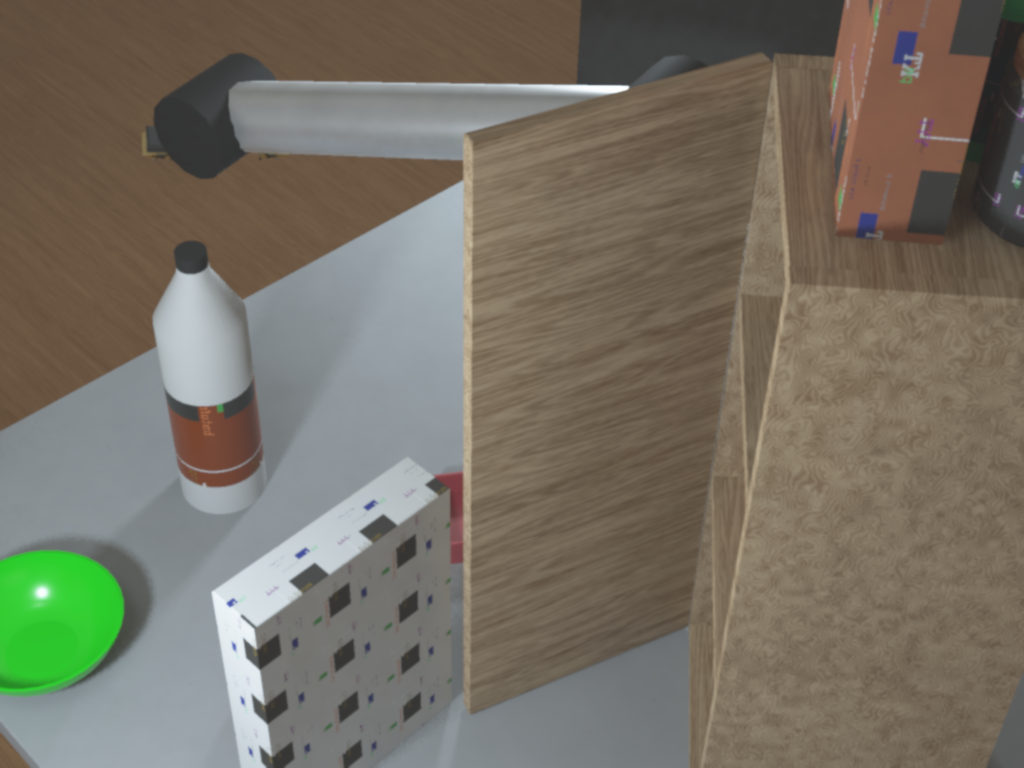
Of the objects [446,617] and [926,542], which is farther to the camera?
[446,617]

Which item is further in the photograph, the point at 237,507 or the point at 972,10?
the point at 237,507

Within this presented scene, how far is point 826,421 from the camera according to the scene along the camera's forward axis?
1049 millimetres

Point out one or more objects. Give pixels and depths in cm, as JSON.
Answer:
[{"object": "bottle", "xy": [209, 386], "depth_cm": 156.2}, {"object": "box", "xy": [343, 629], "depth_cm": 131.2}]

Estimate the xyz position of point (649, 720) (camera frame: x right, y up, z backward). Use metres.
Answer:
(0.127, -0.310, -1.513)

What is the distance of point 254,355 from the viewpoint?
6.102 ft

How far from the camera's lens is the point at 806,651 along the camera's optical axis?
1.213 meters

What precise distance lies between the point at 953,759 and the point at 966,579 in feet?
0.720

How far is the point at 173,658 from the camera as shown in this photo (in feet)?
5.095

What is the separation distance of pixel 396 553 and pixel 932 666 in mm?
421

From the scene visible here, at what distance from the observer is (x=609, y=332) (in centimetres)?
125.6

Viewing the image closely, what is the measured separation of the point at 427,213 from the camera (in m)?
2.056

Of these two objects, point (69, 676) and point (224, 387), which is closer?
point (69, 676)

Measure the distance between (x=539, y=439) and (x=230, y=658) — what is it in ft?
0.973

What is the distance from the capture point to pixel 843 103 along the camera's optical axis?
3.376 feet

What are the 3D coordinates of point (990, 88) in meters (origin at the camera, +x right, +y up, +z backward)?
(0.300, 0.185, -1.030)

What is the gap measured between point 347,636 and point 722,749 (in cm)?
31.3

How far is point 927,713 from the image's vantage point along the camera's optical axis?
1.253 meters
